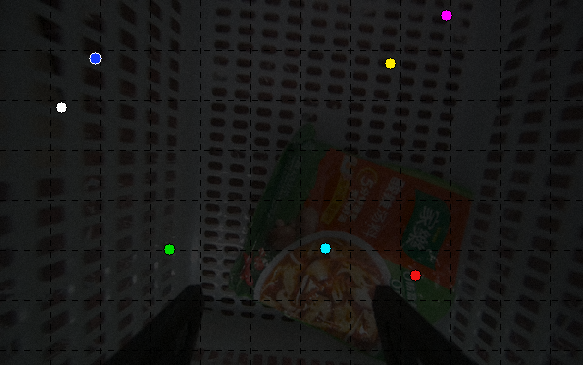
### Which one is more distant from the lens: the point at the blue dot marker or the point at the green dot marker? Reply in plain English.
Farther: the point at the green dot marker

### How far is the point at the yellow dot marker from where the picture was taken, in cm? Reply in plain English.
13.8 cm from the camera.

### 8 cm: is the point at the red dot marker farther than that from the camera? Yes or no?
Yes.

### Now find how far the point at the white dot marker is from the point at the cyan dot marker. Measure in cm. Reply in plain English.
Around 14.7 cm.

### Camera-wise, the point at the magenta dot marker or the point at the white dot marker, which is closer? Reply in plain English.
The point at the white dot marker is closer to the camera.

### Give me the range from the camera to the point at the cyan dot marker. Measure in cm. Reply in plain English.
Depth: 14.1 cm.

